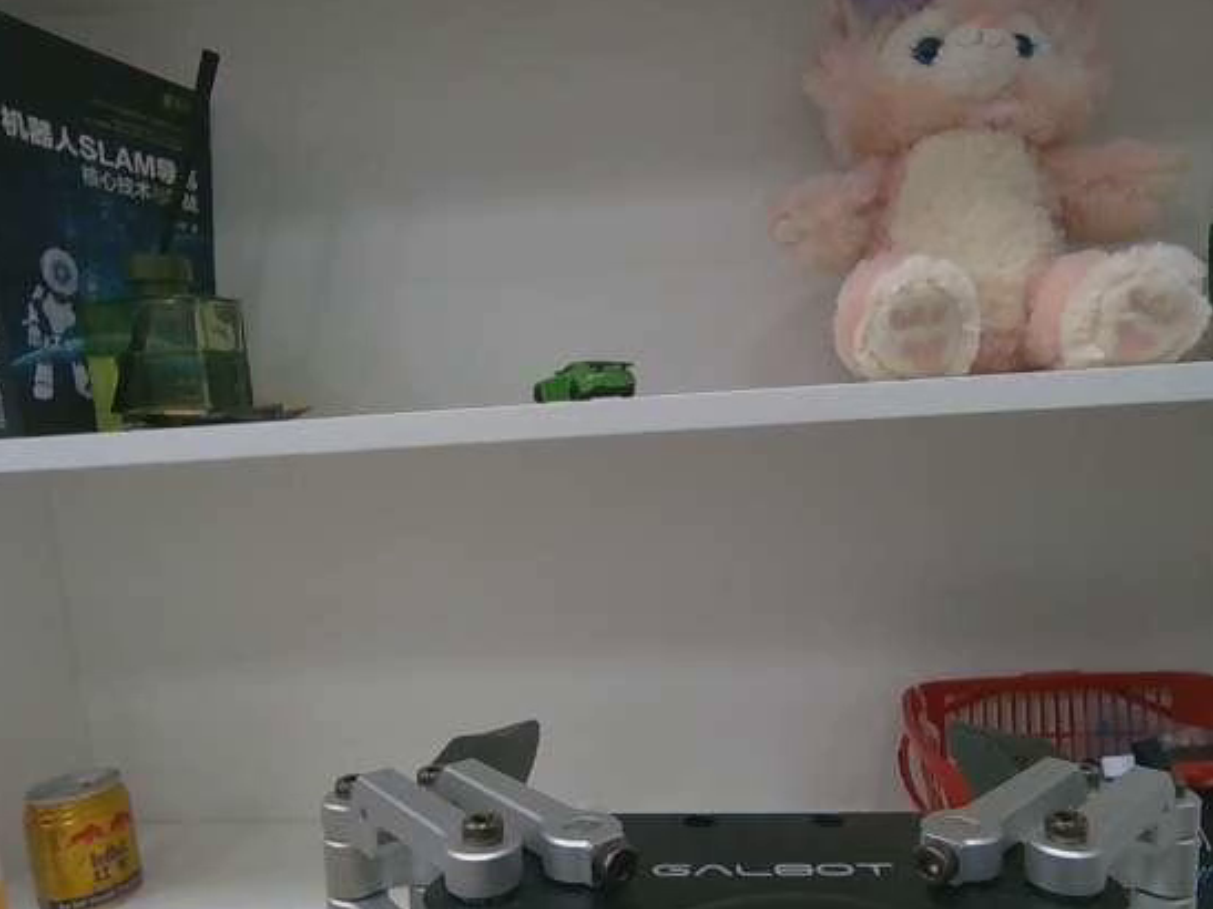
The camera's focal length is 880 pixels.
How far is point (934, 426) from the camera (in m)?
0.663
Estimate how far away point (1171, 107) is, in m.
0.608
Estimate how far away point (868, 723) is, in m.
0.700
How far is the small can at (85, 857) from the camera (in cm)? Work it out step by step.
Real span ≈ 9.9 cm
Edge pixels: (69, 773), (95, 908)
Span in pixels = sqrt((95 - 69)^2 + (908 - 773)^2) = 137 px
Depth = focal length * real span / span in pixels = 880 * 9.9 / 137 = 63.6 cm
